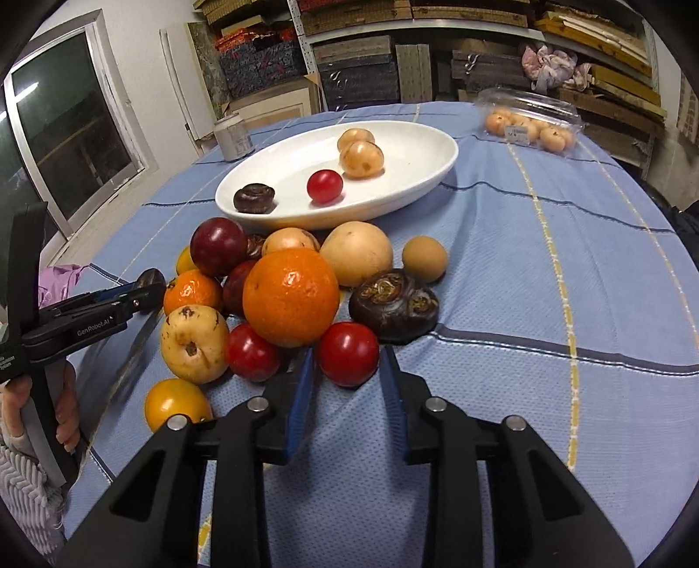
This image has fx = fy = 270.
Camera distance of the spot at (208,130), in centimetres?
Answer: about 126.5cm
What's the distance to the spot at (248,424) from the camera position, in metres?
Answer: about 0.067m
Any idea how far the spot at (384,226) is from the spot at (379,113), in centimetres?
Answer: about 41.6cm
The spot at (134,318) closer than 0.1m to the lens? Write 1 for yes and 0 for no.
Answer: 0
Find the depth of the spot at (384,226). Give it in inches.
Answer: about 8.2in
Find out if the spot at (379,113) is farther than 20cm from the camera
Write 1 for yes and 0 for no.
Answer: 1
